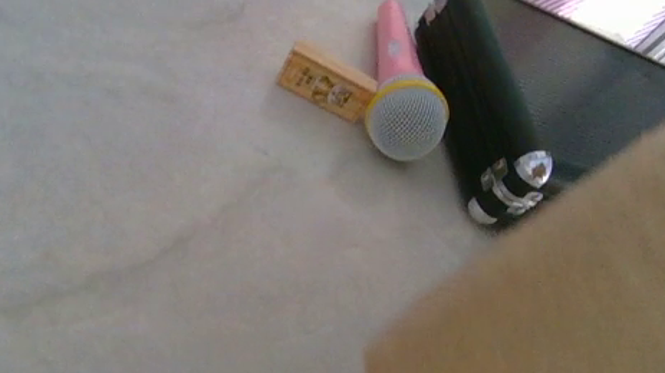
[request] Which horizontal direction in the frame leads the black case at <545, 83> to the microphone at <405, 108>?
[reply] Left.
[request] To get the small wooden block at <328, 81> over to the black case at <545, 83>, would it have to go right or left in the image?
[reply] Right.
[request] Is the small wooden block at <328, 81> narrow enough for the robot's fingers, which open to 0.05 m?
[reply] Yes.
